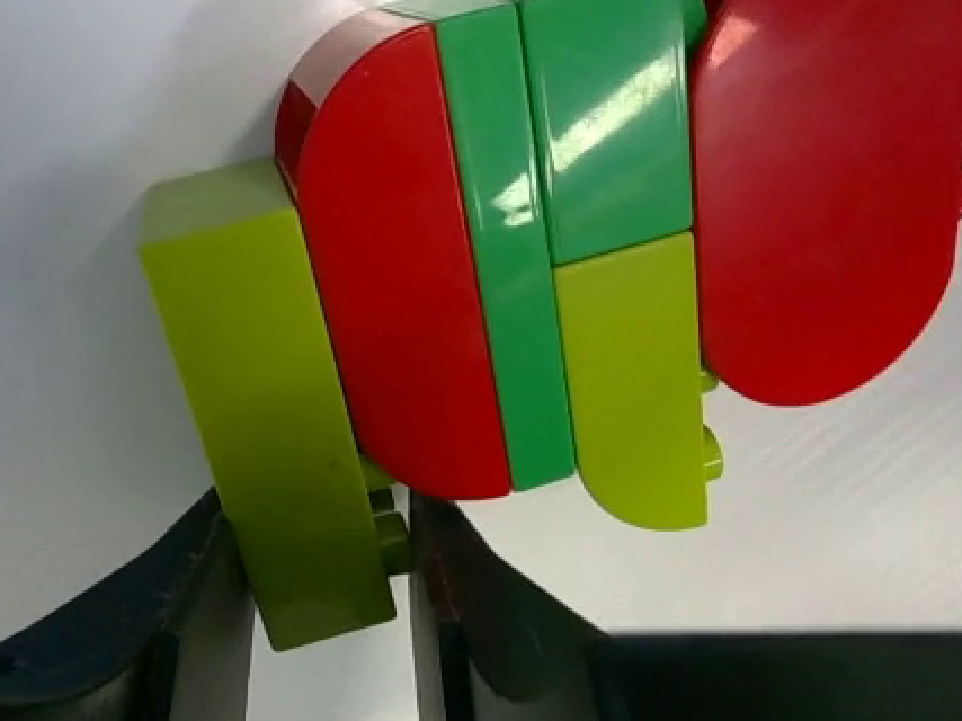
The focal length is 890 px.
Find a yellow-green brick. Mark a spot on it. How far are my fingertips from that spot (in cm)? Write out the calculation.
Where the fingertips would meet: at (333, 498), depth ≈ 14.9 cm
Yellow-green brick: at (221, 242), depth ≈ 10.1 cm
Ahead = object depth - fingertip depth = 10.1 - 14.9 = -4.8 cm
Right of the fingertips ≈ -1.1 cm
Down from the fingertips ≈ -3.5 cm
Distance = sqrt(ahead^2 + right^2 + down^2) = sqrt((-4.8)^2 + (-1.1)^2 + (-3.5)^2) = 6.0 cm
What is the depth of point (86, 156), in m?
0.123
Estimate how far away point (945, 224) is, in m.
0.116
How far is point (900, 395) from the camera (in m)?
0.168
